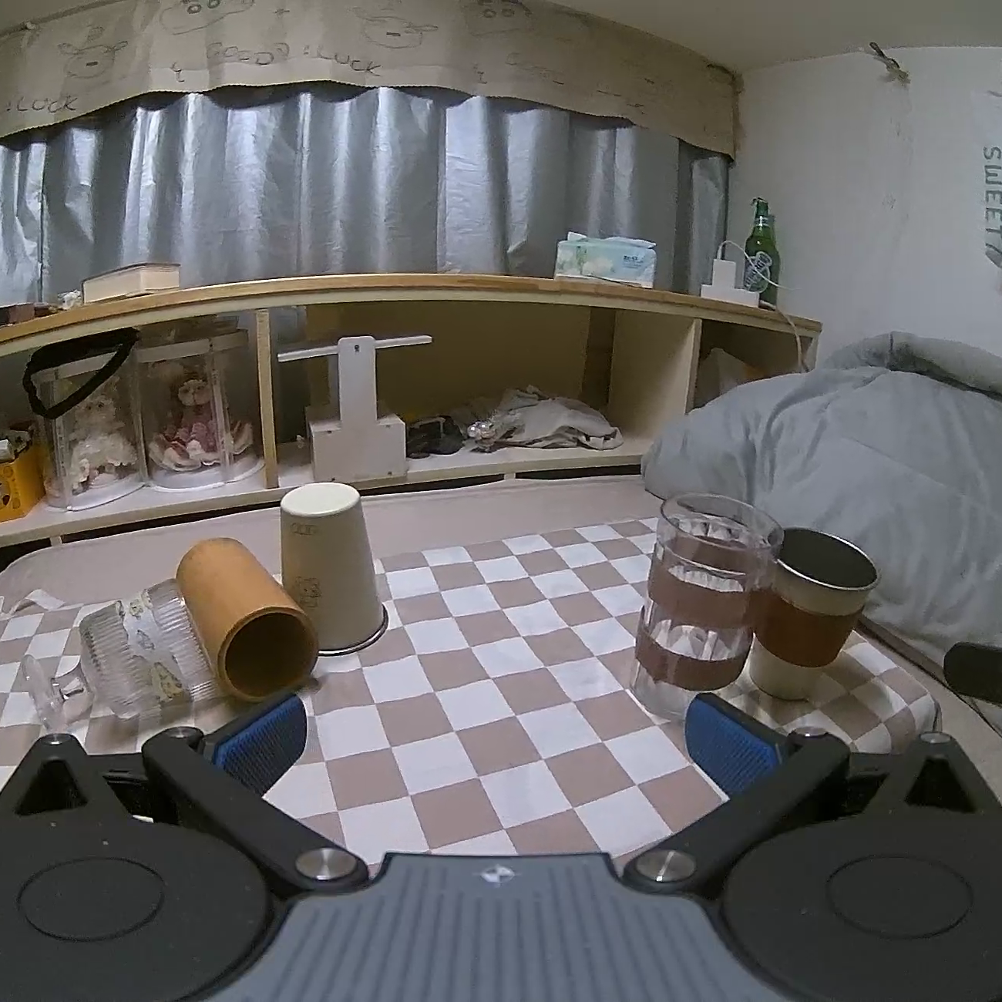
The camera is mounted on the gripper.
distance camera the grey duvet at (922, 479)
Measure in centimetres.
Approx. 53.6 centimetres.

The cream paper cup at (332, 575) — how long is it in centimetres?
Approx. 12.4 centimetres.

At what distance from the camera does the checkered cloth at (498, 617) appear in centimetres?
Approx. 44.9 centimetres.

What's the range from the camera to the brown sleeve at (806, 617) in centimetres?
Approx. 32.8 centimetres.

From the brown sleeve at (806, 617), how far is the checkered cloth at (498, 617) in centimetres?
Approx. 23.0 centimetres.

